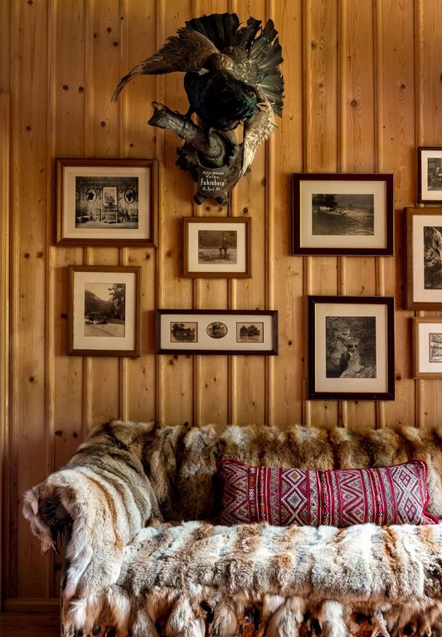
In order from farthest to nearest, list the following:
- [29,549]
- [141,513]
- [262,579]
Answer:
1. [29,549]
2. [141,513]
3. [262,579]

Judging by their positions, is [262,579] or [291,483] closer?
[262,579]

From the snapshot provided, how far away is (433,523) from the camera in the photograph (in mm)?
2636

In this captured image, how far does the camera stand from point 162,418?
123 inches

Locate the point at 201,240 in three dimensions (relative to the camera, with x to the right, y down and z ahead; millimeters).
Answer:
(-93, -376, 3125)

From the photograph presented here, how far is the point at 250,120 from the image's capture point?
2889 mm

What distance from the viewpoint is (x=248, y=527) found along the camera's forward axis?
2539 mm

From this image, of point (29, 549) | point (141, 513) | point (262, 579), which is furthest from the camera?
point (29, 549)

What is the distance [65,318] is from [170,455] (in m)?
0.85

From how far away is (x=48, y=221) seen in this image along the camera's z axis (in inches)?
123

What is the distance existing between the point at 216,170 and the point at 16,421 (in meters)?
1.54

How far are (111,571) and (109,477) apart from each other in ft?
1.36

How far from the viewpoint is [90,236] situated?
3.11 m

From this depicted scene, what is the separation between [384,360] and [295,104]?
52.2 inches

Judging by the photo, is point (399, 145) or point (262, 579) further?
point (399, 145)

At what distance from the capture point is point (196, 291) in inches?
124

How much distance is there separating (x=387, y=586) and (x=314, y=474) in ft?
2.04

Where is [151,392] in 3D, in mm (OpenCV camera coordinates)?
(-339, 360, 3129)

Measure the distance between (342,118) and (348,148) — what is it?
154 mm

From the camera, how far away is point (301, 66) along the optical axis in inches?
125

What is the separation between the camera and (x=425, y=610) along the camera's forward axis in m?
2.16

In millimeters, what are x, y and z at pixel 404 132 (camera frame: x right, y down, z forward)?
(900, -915, 3183)

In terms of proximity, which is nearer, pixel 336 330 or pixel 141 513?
pixel 141 513
